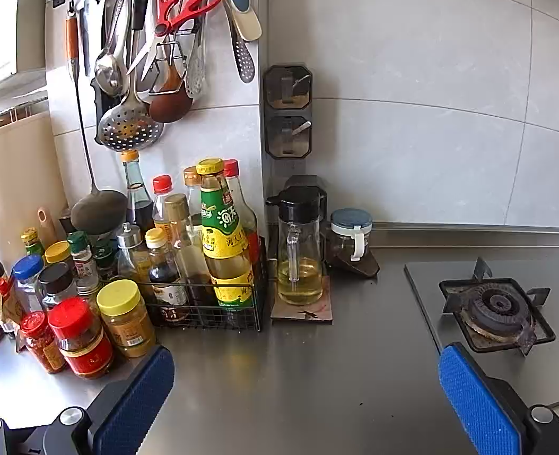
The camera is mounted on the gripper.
- Find the distance between the small blue-lidded jar at column 350, row 240 and the camera. Measure in cm.
- About 61.8cm from the camera.
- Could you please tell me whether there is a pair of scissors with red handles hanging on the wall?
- Yes, red-handled scissors are hanging among the utensils.
- What's the length of the vector from pixel column 81, row 425 to the small blue-lidded jar at column 350, row 240? Measure in cm.
- I get 58.8cm.
- In three-dimensional space, how far apart are the steel countertop at column 297, row 391 and pixel column 226, row 211? Measure in cm.
- Straight line: 26.3cm.
- Tell me the distance from the viewpoint to the steel countertop at column 297, row 391. Measure in cm.
- About 40.1cm.
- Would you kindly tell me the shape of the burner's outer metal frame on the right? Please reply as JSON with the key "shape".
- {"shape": "square"}
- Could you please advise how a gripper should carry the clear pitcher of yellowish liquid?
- Keep it upright, grip gently
